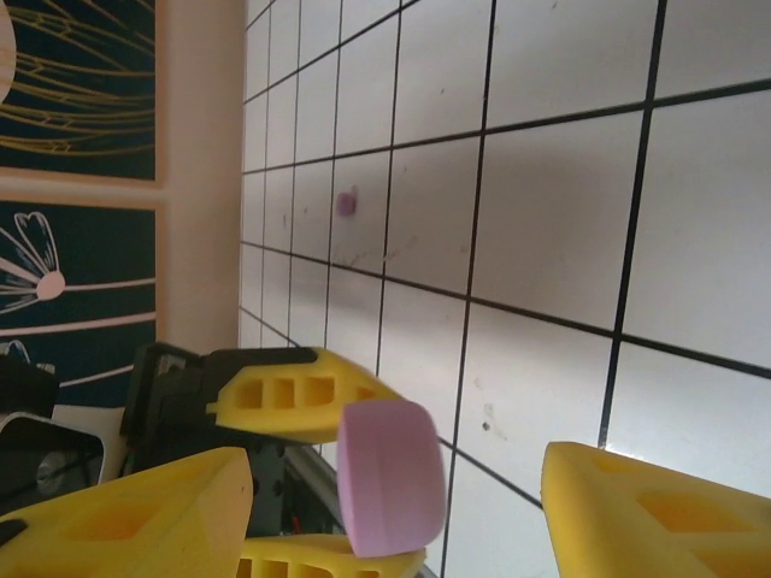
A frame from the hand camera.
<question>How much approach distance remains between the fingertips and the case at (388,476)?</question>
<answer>1.8 cm</answer>
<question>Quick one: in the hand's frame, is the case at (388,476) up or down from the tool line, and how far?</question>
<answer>Down: 2.1 cm</answer>
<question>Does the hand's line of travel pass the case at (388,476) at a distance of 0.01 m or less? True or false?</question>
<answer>False</answer>
